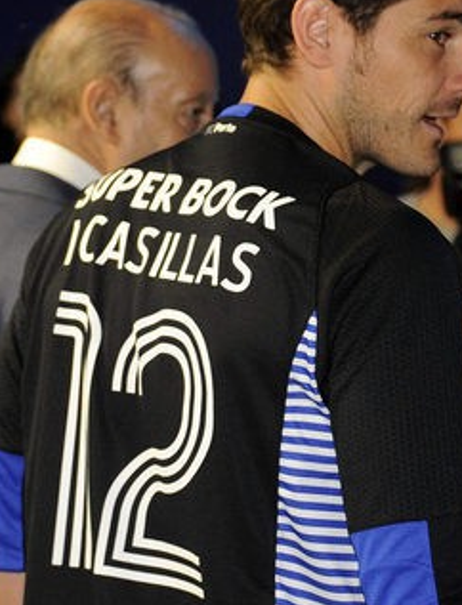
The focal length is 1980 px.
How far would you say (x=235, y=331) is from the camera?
1663 millimetres

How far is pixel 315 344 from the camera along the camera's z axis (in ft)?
5.36

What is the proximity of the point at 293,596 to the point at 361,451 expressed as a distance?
14cm

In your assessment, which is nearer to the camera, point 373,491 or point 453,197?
point 373,491

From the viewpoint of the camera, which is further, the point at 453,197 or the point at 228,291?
the point at 453,197

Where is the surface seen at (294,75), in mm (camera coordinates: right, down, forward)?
(58, -206, 1807)

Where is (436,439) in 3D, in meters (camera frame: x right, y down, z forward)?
(0.17, 0.11, 1.62)

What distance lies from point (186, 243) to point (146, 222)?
2.6 inches

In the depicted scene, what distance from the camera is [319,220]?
1.66 m

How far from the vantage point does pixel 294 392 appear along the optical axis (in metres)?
1.64

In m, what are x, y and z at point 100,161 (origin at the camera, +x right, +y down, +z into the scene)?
(-0.17, -0.18, 2.58)

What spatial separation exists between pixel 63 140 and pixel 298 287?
3.19 feet

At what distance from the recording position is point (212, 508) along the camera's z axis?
1.66m

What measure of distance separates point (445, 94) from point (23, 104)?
939 millimetres

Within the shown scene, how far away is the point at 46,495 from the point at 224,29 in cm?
296

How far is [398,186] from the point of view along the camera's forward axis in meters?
5.76

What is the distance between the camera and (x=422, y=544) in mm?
1605

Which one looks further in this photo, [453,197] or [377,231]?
[453,197]

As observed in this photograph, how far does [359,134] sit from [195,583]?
440 mm

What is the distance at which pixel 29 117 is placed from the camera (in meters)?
2.62

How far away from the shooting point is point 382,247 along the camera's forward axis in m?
1.63
